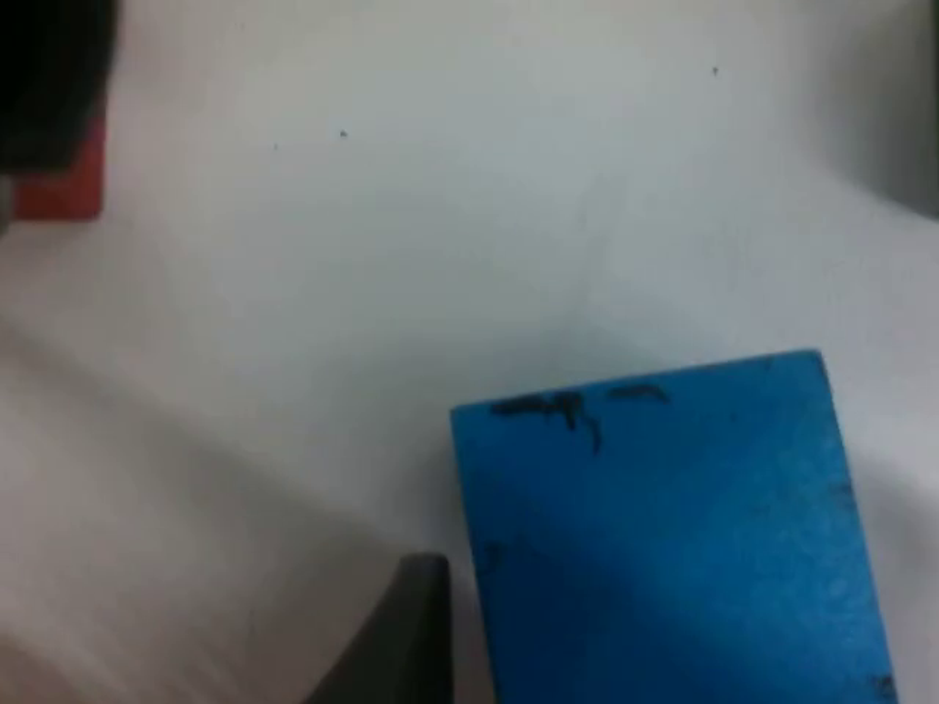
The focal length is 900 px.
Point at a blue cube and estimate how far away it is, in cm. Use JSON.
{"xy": [669, 527], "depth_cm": 11.2}
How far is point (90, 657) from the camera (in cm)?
16.2
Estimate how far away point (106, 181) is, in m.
0.173
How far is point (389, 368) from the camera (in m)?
0.166
